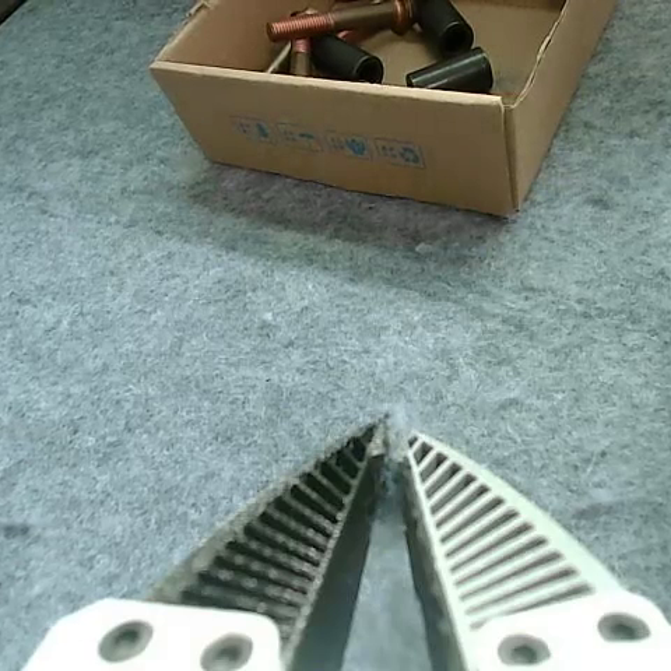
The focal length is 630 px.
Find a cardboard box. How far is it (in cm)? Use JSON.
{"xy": [464, 150], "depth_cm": 21.5}
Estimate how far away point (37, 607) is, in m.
0.19
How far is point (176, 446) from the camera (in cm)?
21.2
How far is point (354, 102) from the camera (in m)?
0.22
